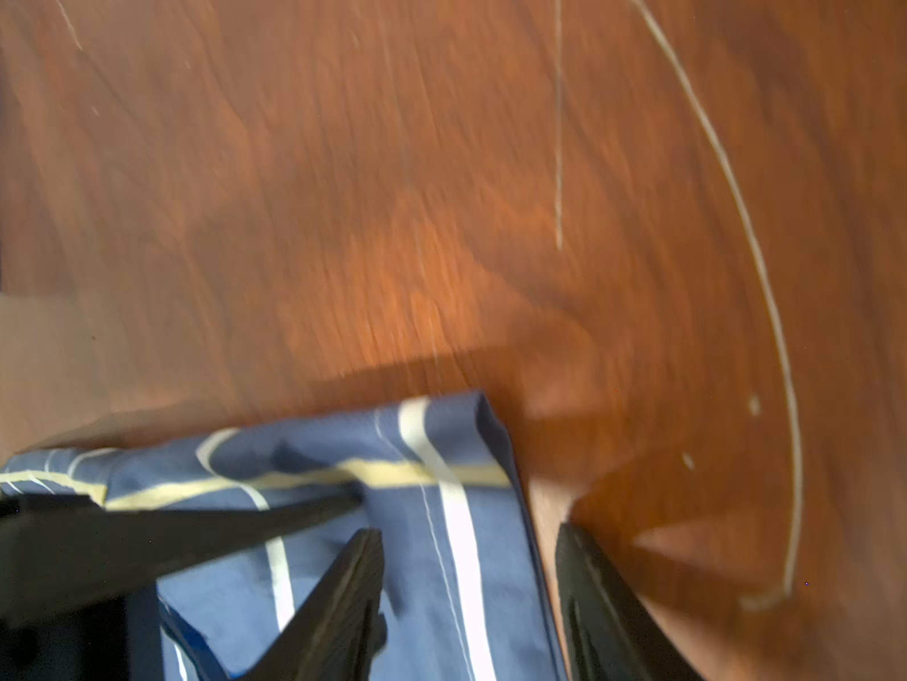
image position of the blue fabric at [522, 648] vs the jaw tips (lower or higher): Lower.
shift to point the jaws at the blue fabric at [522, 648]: Right by 0.5 inches and down by 1.1 inches.
